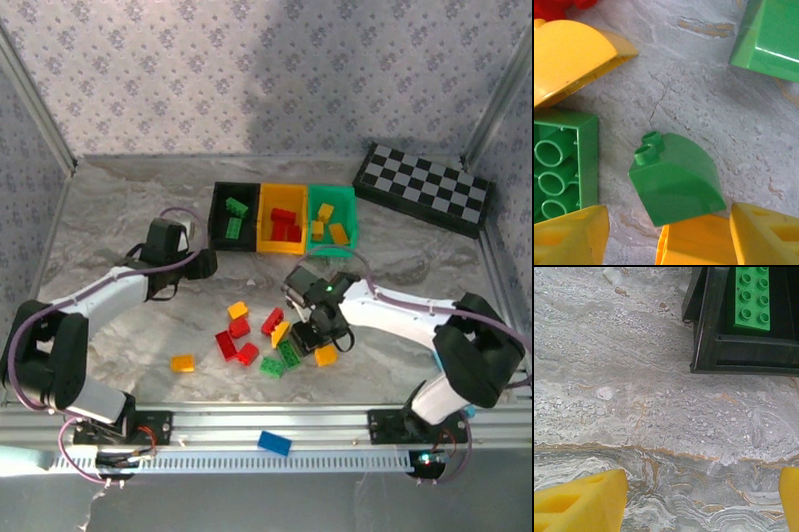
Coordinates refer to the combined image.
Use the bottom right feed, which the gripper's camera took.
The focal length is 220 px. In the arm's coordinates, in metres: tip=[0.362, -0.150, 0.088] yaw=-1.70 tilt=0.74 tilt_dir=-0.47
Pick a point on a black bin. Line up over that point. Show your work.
Black bin: at (768, 355)
Where the gripper would land: (673, 468)
Offset right in the image ~ 0.058 m
Offset up in the image ~ 0.078 m
Image right, in the arm's axes = (cos(yaw), sin(yaw)) = (cos(-1.70), sin(-1.70)) = (-0.129, -0.992)
Image up, in the arm's axes = (-sin(yaw), cos(yaw)) = (0.992, -0.129)
Move = offset right * image right + offset up * image up = 0.058 * (-0.129, -0.992) + 0.078 * (0.992, -0.129) = (0.070, -0.068) m
Goal = tip + move = (0.362, -0.150) + (0.070, -0.068) = (0.432, -0.218) m
Distance to move = sqrt(0.070**2 + (-0.068)**2) = 0.098 m
Lined up before moving (within 0.02 m)? 0.098 >= 0.02, so no
